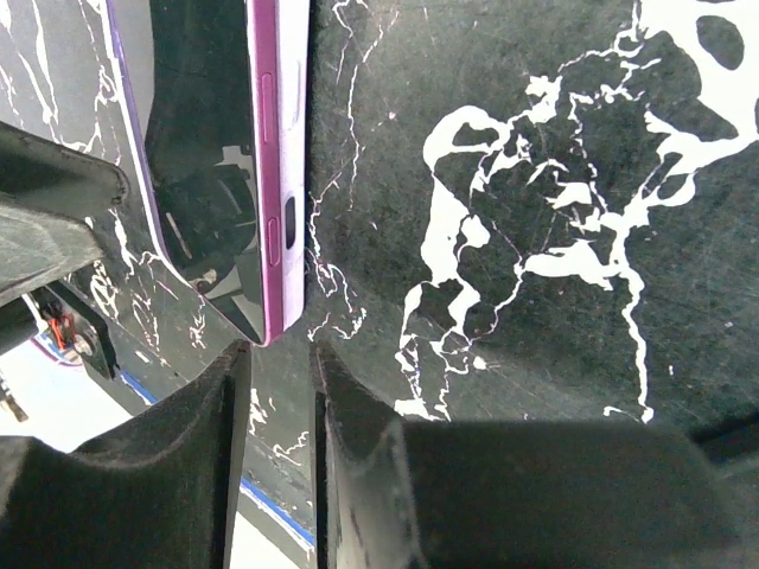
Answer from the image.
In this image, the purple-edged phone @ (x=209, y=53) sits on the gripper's left.
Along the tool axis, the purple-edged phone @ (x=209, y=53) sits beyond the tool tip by 5.8 cm.
